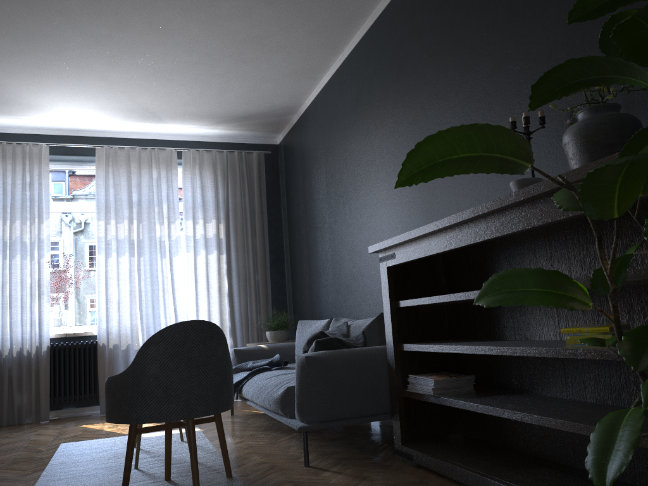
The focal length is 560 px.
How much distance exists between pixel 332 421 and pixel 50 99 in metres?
4.11

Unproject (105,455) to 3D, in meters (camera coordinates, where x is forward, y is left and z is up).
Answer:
(3.62, 1.41, -1.32)

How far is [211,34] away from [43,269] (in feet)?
9.71

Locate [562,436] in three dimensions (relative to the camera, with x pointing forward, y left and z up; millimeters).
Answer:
(2383, -1015, -786)

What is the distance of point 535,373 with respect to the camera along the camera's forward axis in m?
2.53

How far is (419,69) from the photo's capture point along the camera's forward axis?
3552mm

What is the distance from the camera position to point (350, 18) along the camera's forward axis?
4202mm

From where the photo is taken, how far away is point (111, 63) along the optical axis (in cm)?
463

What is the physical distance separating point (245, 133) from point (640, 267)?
5131 mm

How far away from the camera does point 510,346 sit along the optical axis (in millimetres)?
2185

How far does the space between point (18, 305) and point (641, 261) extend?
5429mm

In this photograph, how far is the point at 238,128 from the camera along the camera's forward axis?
6336 millimetres

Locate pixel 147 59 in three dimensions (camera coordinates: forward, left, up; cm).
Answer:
(460, 145, 158)

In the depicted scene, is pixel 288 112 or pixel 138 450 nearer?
pixel 138 450

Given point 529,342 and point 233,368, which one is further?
point 233,368

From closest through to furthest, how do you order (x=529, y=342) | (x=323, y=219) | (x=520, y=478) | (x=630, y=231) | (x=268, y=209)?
(x=630, y=231)
(x=520, y=478)
(x=529, y=342)
(x=323, y=219)
(x=268, y=209)

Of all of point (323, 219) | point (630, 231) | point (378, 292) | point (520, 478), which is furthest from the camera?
point (323, 219)

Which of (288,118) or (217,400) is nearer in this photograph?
(217,400)

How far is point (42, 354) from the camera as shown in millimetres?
5465

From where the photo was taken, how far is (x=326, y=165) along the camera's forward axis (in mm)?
5208

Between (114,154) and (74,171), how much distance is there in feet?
1.99

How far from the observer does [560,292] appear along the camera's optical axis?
1.01m

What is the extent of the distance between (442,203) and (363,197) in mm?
1168
